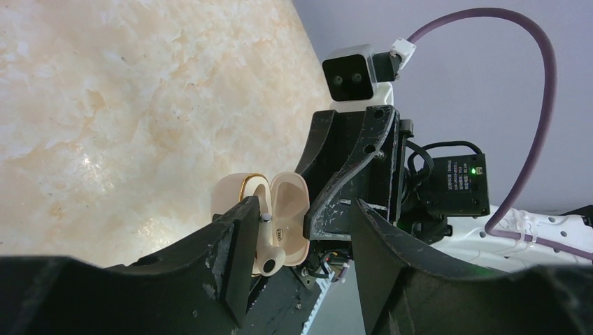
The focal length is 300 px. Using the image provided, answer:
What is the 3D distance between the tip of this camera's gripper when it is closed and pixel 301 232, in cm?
2.3

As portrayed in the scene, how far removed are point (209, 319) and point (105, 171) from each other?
28.6 centimetres

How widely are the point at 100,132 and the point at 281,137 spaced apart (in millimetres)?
271

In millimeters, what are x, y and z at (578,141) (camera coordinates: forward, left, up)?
(560, -520, 49)

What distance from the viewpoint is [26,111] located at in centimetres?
25.9

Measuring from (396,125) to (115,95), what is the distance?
11.27 inches

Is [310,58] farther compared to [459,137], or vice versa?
[459,137]

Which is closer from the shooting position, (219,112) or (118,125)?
(118,125)

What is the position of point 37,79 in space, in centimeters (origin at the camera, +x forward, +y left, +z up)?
(26.8, 23.7, 8.0)

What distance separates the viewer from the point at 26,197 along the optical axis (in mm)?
253

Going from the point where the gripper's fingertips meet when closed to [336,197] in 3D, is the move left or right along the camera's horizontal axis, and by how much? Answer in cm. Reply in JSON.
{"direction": "right", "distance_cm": 2.1}

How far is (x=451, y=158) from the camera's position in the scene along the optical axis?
27.9cm

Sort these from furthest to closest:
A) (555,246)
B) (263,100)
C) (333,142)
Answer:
(263,100) → (555,246) → (333,142)

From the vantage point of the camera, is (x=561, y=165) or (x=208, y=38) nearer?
(x=208, y=38)

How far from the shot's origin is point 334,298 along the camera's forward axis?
56.7 centimetres

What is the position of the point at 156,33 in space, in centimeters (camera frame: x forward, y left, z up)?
(36.2, 17.5, 16.3)

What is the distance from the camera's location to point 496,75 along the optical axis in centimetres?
55.7

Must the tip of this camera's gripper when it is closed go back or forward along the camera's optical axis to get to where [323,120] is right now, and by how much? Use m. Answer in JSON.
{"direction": "forward", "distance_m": 0.102}

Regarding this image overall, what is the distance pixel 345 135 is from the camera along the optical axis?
249 mm

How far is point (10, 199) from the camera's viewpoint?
24.5cm

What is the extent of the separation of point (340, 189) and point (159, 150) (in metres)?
0.25

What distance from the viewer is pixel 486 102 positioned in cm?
59.1

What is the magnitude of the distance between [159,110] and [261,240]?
27.3cm

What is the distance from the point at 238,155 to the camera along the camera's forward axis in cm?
43.5

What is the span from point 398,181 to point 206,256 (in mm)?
183

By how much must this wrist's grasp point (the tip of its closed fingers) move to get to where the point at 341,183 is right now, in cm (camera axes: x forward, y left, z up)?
(3.7, -2.5, 0.9)

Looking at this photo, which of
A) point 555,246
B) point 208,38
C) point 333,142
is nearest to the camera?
point 333,142
